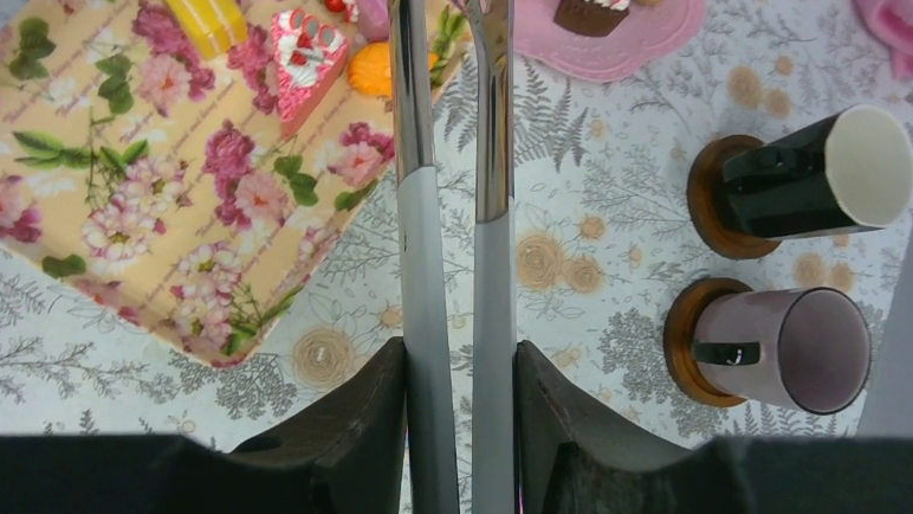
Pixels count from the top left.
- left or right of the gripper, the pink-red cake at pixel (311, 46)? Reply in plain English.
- Relative to the gripper, the pink-red cake at pixel (311, 46) is on the left.
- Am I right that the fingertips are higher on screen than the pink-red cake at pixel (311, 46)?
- No.
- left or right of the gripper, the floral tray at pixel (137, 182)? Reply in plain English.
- Relative to the gripper, the floral tray at pixel (137, 182) is on the left.
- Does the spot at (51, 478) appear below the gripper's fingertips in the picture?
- Yes.
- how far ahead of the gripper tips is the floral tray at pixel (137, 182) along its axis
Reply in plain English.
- The forward distance from the fingertips along the gripper's axis to the floral tray at pixel (137, 182) is 0.166 m.
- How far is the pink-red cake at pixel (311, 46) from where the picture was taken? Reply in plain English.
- The estimated depth of the pink-red cake at pixel (311, 46) from the camera is 0.307 m.
